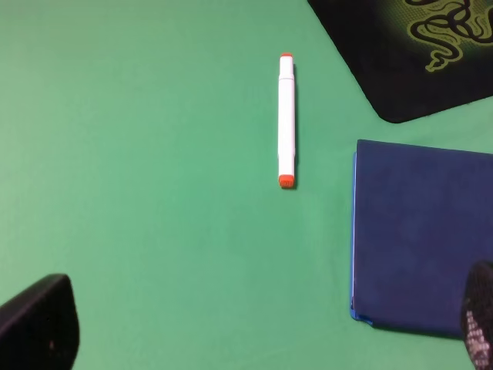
[request] how far till the fingertips are even with the notebook at (420, 232)
[reply] around 0.226 m
[request] What distance lies between the pen at (285, 119) and the tips of the gripper?
[reply] around 0.323 m
[request] Tell me which way, left or right, the TCP should go for the notebook at (420, 232).
[reply] right
